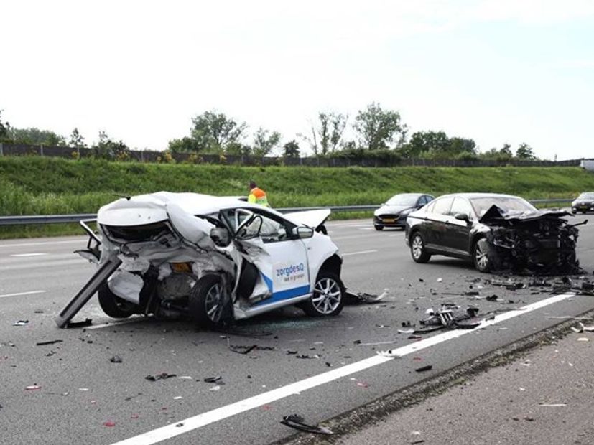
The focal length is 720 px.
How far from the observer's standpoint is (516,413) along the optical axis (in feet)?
16.7

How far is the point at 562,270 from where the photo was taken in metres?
12.9

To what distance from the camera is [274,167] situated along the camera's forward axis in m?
65.5

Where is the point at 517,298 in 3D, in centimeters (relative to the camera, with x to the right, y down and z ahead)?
(312, 109, 1032)

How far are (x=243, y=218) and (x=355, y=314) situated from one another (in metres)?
2.09

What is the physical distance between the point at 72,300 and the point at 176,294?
1.24 meters

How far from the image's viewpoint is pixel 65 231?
2478 centimetres

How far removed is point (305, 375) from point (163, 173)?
1913 inches

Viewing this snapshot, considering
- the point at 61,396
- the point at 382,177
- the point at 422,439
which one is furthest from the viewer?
the point at 382,177

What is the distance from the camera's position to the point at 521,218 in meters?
12.7

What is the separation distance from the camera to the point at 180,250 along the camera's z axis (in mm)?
7817

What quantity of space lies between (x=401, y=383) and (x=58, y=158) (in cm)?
4590

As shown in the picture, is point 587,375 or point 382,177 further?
point 382,177

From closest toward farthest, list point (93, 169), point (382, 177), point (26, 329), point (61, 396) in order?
point (61, 396) < point (26, 329) < point (93, 169) < point (382, 177)

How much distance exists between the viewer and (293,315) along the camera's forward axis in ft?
29.4

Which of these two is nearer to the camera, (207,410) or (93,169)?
(207,410)

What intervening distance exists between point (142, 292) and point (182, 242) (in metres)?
0.85

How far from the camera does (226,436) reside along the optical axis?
4588 millimetres

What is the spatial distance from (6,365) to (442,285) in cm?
741

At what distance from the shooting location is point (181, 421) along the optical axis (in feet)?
15.9

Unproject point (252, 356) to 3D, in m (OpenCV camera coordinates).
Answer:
(-0.42, 1.27, 6.80)

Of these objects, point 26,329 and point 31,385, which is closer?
point 31,385

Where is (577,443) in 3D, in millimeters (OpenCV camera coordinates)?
(1732, 1368, 4506)
